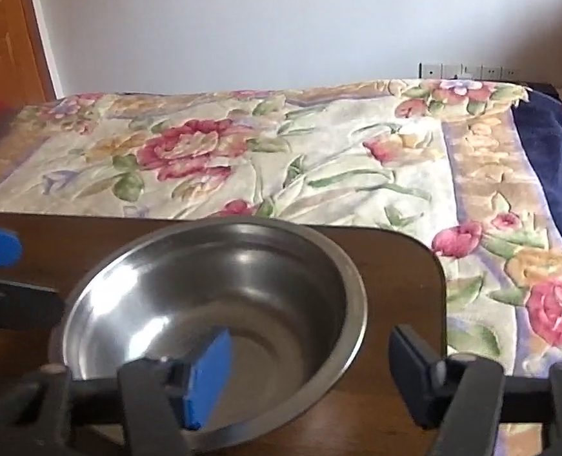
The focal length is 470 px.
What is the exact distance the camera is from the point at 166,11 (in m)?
1.980

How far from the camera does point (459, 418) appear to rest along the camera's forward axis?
7.1 cm

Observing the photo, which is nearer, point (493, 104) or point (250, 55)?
point (493, 104)

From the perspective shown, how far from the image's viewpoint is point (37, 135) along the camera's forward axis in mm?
1205

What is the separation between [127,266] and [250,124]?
972 millimetres

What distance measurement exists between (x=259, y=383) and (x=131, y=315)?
64 millimetres

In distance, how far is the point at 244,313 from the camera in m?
0.227

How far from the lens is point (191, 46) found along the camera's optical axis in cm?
206.1

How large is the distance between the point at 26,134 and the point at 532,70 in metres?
1.917

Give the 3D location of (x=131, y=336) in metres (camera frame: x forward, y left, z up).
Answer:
(0.202, 0.067, -0.048)

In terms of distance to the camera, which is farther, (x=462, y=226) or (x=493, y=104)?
(x=493, y=104)

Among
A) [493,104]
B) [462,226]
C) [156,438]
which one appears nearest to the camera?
[156,438]

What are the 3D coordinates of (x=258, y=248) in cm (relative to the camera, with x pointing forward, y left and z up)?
(22.7, 1.1, -1.0)

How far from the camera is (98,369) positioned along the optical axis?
0.598 feet

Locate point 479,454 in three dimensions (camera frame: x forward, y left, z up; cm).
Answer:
(5.9, -2.8, -3.3)

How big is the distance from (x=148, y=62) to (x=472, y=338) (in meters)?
2.055

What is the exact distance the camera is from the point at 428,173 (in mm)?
863

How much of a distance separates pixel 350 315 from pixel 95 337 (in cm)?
10.6

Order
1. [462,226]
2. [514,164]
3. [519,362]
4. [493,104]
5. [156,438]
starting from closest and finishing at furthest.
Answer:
[156,438] < [519,362] < [462,226] < [514,164] < [493,104]

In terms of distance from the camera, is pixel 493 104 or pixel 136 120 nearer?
pixel 493 104

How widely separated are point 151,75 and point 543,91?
1786 mm

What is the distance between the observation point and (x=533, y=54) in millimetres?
1714

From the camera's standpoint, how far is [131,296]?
0.683 feet
